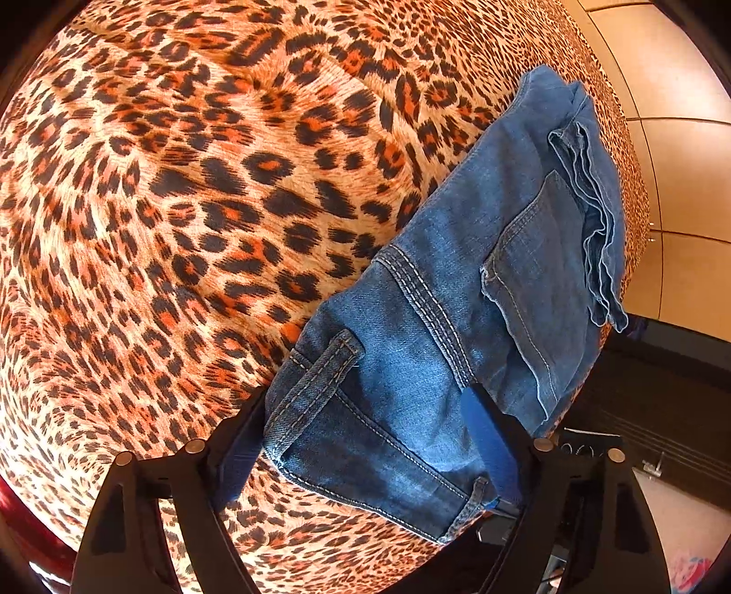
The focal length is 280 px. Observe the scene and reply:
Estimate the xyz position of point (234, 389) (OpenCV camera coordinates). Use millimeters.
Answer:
(-65, 38, 123)

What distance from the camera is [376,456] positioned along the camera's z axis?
14.0cm

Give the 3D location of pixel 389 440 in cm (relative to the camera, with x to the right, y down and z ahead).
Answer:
(1.1, 7.0, 14.1)

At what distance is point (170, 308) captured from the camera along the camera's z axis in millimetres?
103

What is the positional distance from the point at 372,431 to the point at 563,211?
21.5 centimetres

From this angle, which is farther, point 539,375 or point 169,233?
point 539,375

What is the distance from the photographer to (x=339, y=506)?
0.528 feet

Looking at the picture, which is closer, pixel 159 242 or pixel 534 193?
pixel 159 242

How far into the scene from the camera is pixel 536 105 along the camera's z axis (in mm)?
156

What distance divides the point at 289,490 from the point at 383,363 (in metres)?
0.105

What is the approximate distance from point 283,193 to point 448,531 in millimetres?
244

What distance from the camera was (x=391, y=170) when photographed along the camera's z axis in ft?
0.454

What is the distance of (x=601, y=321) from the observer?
8.91 inches

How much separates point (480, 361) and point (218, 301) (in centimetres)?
13.2

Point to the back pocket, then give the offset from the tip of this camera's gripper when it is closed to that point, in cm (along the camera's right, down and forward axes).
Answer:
(530, 292), offset (9.7, -4.6, 1.8)

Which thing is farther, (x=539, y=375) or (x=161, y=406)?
(x=539, y=375)

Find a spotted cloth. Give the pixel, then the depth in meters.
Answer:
(182,205), 0.097 meters

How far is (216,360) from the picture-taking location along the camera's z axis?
0.117 m

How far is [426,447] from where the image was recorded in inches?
5.82
